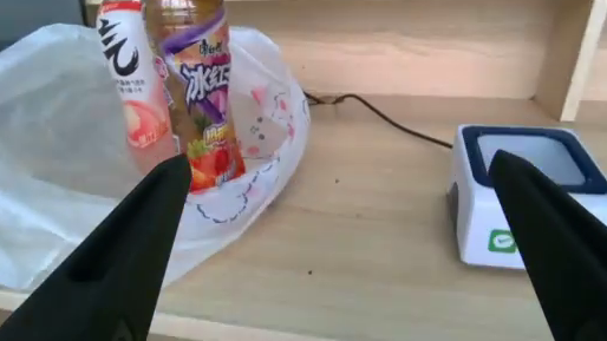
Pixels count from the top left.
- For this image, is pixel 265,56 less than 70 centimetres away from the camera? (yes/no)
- Yes
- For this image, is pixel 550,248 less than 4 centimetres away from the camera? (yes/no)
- No
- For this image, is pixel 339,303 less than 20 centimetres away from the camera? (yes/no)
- No
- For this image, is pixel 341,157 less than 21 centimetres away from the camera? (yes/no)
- No
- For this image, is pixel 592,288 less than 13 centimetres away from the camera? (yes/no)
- Yes
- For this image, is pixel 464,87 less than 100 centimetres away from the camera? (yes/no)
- Yes
